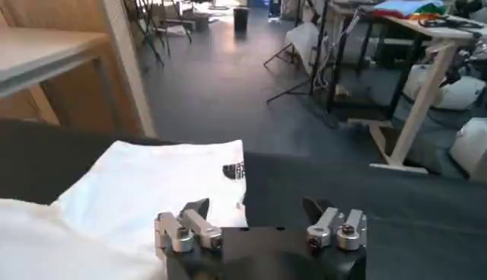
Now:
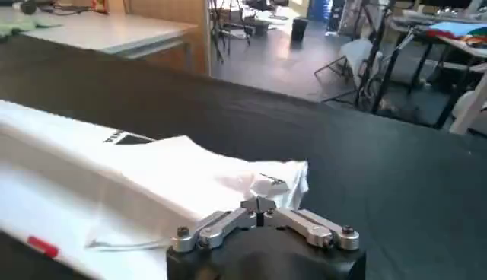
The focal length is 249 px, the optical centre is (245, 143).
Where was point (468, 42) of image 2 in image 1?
[420, 22]
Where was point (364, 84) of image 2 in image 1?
[316, 72]
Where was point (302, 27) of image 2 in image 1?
[244, 15]
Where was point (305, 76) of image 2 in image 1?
[255, 69]
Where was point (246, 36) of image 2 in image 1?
[185, 32]
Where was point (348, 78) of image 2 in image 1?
[298, 66]
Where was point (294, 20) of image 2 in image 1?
[235, 9]
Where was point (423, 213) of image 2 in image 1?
out of view
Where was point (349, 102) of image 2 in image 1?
[304, 93]
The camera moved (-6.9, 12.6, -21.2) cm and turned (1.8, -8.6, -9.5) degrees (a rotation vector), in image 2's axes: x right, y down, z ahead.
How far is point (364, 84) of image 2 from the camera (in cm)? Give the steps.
In image 1: (316, 72)
Lens distortion: small
Without the rotation = (316, 72) rotated by (-1.8, 8.6, 9.5) degrees = (369, 93)
Parallax in y = 93 − 84 = 9 px, too small to triangulate
Depth by eye ≈ 212.3 cm
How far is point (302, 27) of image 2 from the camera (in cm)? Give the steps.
In image 1: (244, 15)
Lens distortion: small
Without the rotation = (244, 15) rotated by (-1.8, 8.6, 9.5) degrees = (302, 27)
Parallax in x = 302 − 302 = 0 px, too small to triangulate
Depth by eye ≈ 485.6 cm
